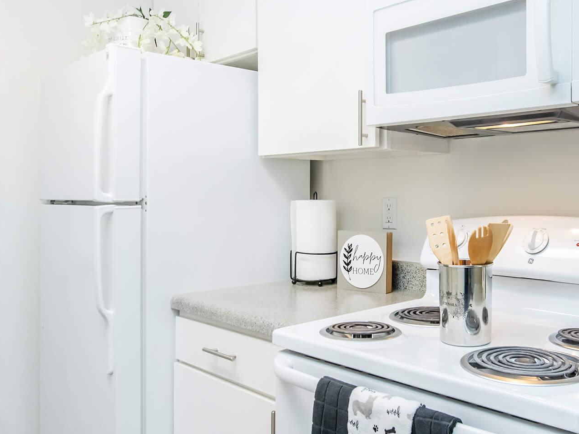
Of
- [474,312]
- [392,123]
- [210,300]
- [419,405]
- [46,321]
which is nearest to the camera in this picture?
[419,405]

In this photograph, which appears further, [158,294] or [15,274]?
[15,274]

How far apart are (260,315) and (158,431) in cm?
63

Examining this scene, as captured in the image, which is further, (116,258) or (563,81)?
(116,258)

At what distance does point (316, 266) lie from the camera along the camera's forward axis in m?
2.13

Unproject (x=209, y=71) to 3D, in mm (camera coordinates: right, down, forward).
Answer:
(-268, -506, 2071)

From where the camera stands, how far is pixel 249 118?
7.13ft

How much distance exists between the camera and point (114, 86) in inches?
74.2

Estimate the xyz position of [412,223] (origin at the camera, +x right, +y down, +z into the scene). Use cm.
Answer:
(43, 2, 201)

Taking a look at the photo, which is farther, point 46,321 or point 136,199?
point 46,321

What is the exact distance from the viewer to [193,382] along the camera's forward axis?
74.9 inches

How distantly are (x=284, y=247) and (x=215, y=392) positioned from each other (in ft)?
2.20

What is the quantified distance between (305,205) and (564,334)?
1.11m

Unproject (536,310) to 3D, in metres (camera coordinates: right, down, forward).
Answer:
(0.64, 0.24, 1.45)

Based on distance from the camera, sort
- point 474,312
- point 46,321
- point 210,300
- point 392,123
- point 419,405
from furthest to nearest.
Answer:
point 46,321, point 210,300, point 392,123, point 474,312, point 419,405

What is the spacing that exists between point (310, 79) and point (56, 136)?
0.98m

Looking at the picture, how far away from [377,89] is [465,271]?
22.7 inches

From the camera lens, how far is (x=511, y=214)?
1668mm

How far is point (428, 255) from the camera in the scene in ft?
5.50

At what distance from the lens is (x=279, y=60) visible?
2012 mm

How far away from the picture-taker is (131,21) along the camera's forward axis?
213 centimetres

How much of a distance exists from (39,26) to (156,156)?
0.99 m

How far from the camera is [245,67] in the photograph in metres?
2.40
